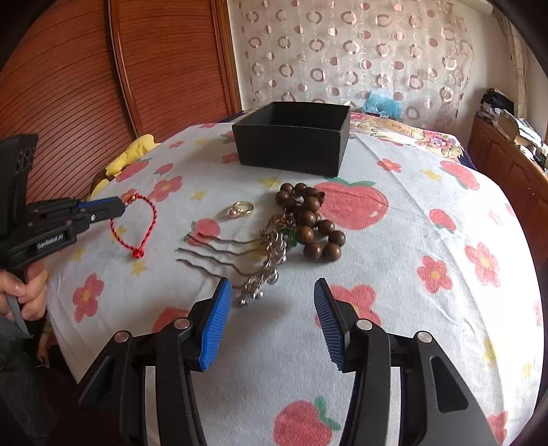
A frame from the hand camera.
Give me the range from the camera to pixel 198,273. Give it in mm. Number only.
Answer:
156
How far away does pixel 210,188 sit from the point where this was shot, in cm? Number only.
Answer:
23.6
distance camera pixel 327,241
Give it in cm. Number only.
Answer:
16.5
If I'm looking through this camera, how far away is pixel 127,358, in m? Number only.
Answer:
0.051
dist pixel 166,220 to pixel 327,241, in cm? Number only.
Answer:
16.4
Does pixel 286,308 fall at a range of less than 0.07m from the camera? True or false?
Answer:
false
